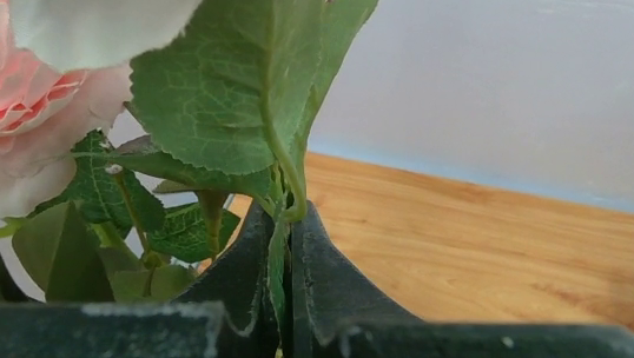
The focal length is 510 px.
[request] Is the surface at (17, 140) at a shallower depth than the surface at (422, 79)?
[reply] Yep
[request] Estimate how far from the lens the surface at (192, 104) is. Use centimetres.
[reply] The depth is 9.8 centimetres.
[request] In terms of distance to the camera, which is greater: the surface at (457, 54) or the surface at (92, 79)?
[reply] That's the surface at (457, 54).
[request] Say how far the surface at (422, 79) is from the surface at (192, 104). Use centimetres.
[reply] About 49.4 centimetres apart.
